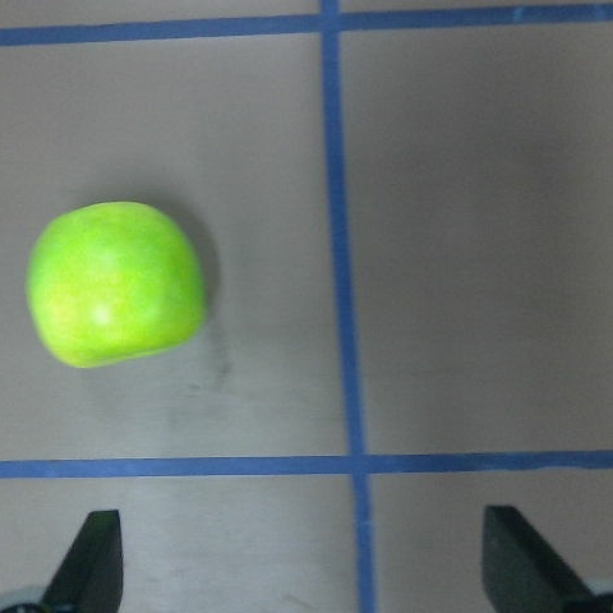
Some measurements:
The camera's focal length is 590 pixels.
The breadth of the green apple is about 7.8 cm.
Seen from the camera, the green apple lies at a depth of 25.2 cm.
